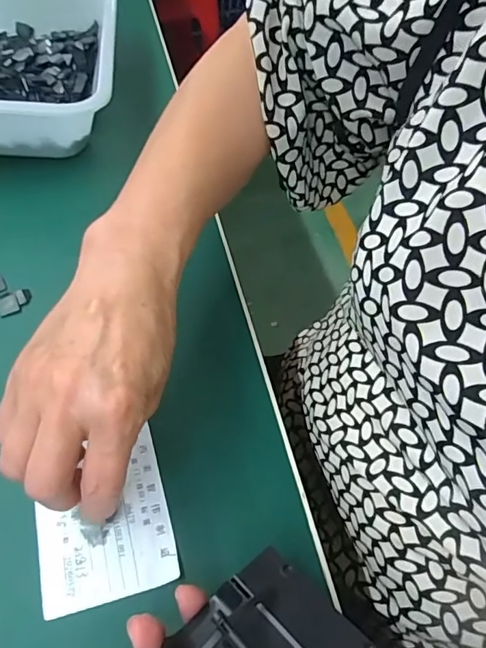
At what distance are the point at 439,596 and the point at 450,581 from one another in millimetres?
11

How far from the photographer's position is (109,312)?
0.738 ft

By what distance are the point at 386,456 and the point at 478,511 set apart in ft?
0.239

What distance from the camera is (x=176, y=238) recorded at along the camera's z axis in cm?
25.4

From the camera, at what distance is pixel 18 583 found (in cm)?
23.9

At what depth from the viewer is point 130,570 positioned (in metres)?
0.248

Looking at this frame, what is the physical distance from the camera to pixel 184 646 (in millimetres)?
206

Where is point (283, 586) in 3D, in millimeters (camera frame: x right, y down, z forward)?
(17, 118, 218)

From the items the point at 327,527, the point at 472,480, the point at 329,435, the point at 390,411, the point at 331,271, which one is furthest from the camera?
the point at 331,271

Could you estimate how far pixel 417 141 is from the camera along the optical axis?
22.4 centimetres

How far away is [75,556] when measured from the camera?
0.249 m

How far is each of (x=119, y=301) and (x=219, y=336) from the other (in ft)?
0.367

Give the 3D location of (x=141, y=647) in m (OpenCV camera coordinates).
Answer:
(-0.041, 0.128, 0.188)

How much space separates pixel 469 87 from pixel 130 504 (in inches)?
10.07

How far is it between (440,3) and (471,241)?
0.117 meters

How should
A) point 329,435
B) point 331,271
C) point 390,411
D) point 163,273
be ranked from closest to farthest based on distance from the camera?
point 163,273 < point 390,411 < point 329,435 < point 331,271

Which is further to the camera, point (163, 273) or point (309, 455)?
point (309, 455)

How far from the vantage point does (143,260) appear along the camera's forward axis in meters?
0.242

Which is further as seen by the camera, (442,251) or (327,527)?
(327,527)

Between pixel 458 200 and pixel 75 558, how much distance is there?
249 millimetres

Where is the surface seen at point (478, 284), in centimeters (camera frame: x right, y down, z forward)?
(9.3, -1.6, 20.1)

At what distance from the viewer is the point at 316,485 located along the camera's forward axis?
1.207 ft

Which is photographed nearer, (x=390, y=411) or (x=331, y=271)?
(x=390, y=411)
